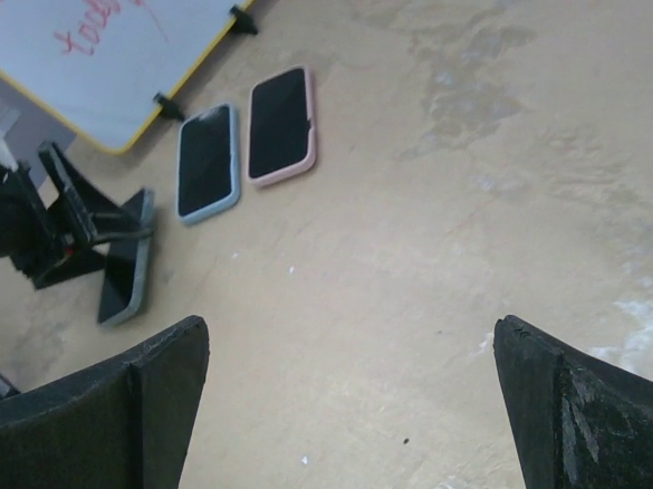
From the tips of the fingers, how far is it to the phone case seen at [191, 218]? 0.41 m
Does the pink case seen at [303, 166] appear on the right-hand side relative to the gripper? (yes/no) No
